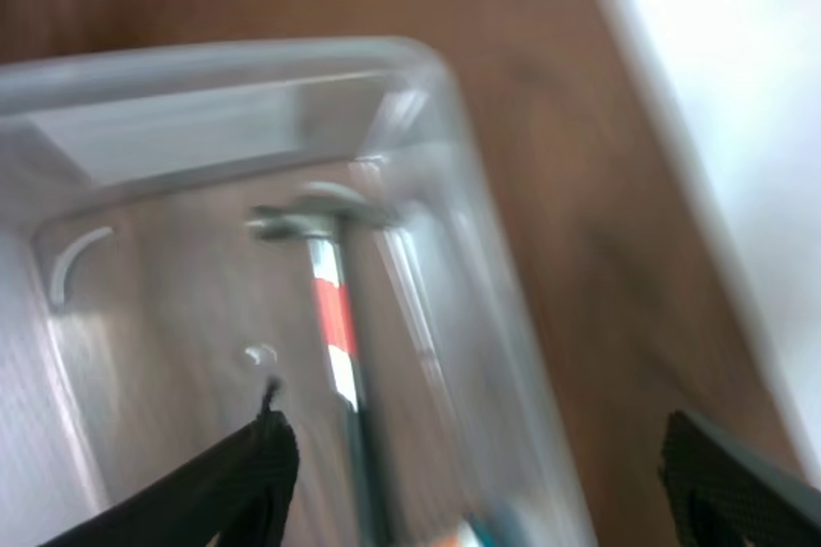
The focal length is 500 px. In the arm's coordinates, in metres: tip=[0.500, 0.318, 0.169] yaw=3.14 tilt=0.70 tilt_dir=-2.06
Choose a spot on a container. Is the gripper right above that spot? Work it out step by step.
Container: at (154, 310)
Going straight down, the gripper lands at: (352, 394)
Error right in the image: about -0.093 m
Error up in the image: about 0.039 m
Image right, in the arm's axes = (cos(yaw), sin(yaw)) = (cos(3.14), sin(3.14)) = (-1.000, 0.002)
Image up, in the arm's axes = (-sin(yaw), cos(yaw)) = (-0.002, -1.000)
Move = error right * image right + error up * image up = -0.093 * (-1.000, 0.002) + 0.039 * (-0.002, -1.000) = (0.093, -0.039) m
New position = tip + move = (0.500, 0.318) + (0.093, -0.039) = (0.593, 0.279) m
Length of the move = sqrt(0.093^2 + (-0.039)^2) = 0.101 m
Lined up (within 0.02 m)? 0.101 >= 0.02, so no
